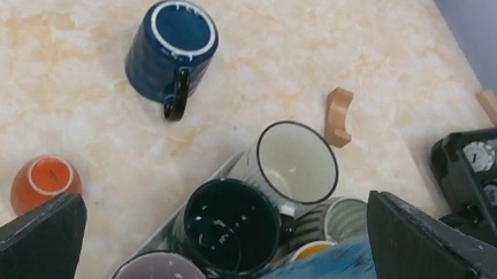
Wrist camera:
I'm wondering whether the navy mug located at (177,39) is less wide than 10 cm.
Yes.

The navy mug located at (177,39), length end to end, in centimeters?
About 11.5 cm.

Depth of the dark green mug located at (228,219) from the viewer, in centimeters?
About 48.7 cm.

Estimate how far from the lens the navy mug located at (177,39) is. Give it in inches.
About 20.2 in.

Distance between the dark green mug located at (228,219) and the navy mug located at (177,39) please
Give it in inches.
About 7.5 in.

